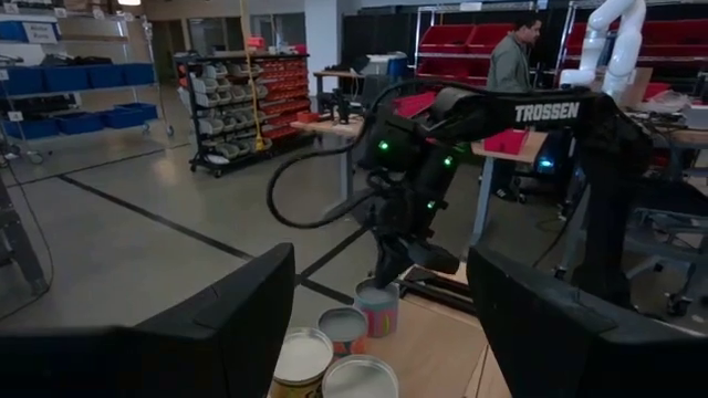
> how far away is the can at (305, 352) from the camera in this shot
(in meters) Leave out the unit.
0.350
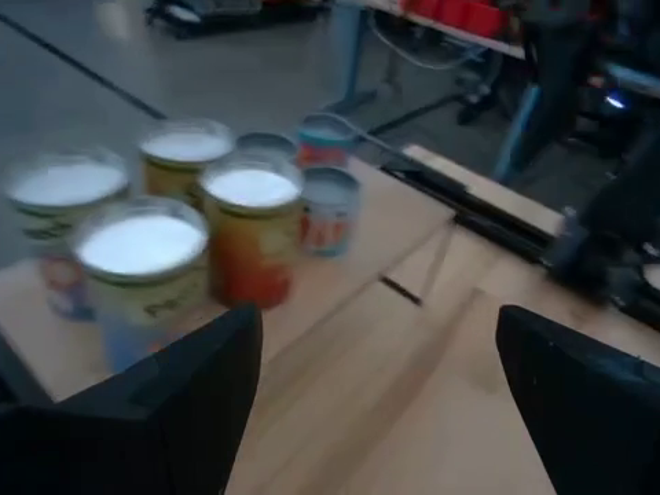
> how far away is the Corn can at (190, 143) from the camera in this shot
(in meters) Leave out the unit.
0.325
